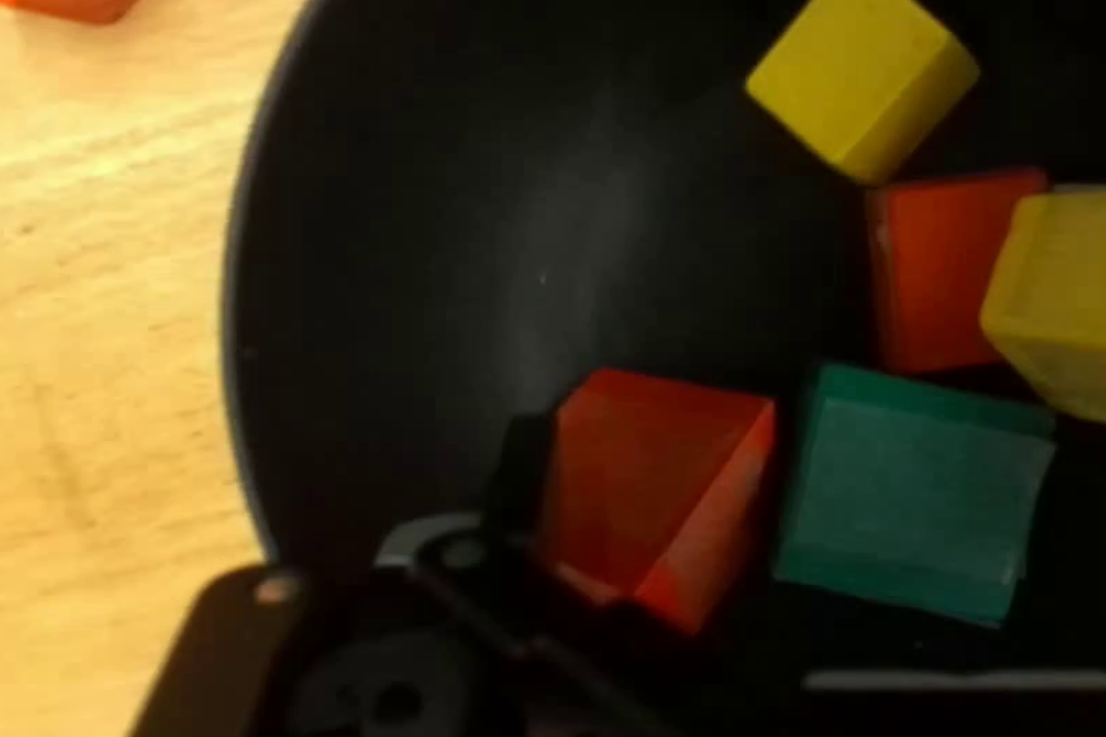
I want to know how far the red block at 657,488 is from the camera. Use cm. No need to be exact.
16

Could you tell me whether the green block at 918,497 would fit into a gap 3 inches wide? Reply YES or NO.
YES.

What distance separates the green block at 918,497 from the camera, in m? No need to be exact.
0.17

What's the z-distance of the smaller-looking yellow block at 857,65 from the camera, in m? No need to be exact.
0.17

